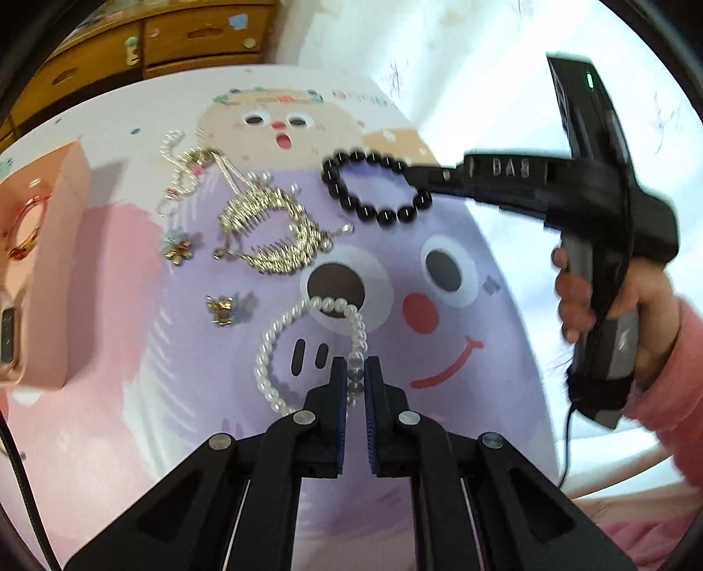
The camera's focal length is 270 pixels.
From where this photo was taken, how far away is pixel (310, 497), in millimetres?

That's 128 millimetres.

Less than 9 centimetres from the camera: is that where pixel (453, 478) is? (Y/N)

Y.

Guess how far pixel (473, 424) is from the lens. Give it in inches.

Close to 7.2 inches.

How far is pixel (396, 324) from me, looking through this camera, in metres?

Estimated at 0.188 metres.

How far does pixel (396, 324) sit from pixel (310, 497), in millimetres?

About 130 millimetres apart.

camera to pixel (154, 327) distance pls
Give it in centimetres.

Looks like 13.1 centimetres.

